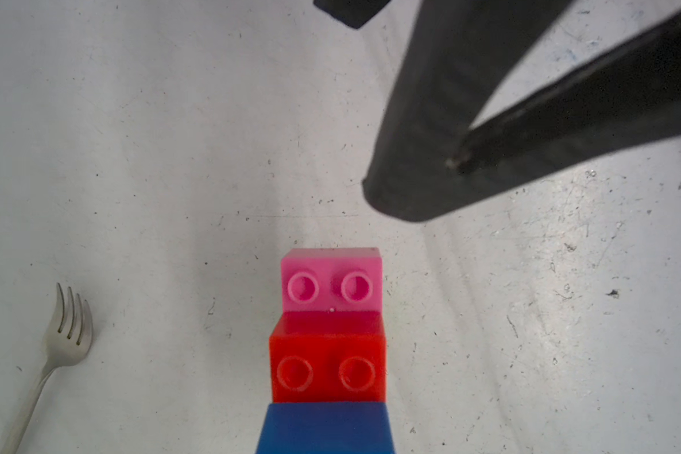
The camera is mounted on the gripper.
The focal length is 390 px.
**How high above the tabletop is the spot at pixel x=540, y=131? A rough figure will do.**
Its height is 0.14 meters.

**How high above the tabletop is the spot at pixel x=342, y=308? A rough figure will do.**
Its height is 0.10 meters.

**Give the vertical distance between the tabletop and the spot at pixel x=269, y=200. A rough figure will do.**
It's 0.00 meters up.

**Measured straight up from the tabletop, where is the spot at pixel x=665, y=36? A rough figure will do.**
It's 0.14 meters up.

